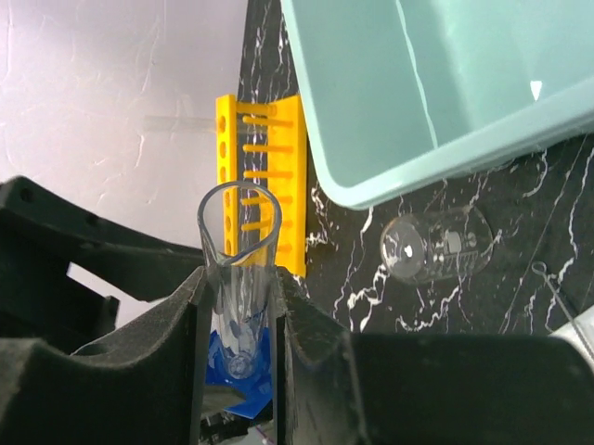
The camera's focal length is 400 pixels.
The range from the camera to the surface at x=199, y=343 is one hundred millimetres.
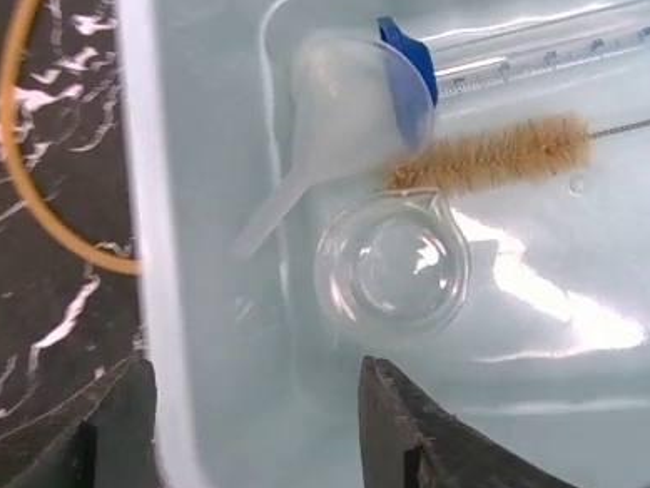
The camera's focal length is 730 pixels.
The range from the camera to the surface at x=142, y=208 is two hundred eight millimetres.
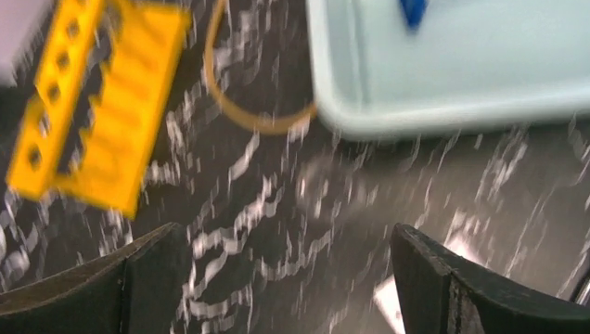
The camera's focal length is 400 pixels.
The range from the camera to the surface at x=532, y=218 is three hundred forty-two millimetres.
